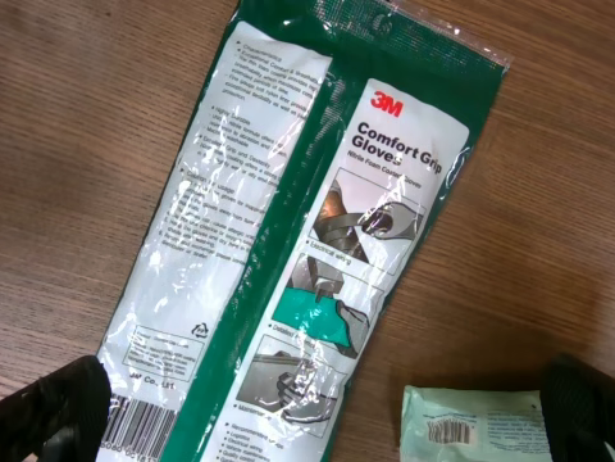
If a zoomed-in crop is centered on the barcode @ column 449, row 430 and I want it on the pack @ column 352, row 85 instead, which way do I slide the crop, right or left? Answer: left
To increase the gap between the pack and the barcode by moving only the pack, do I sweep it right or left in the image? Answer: left
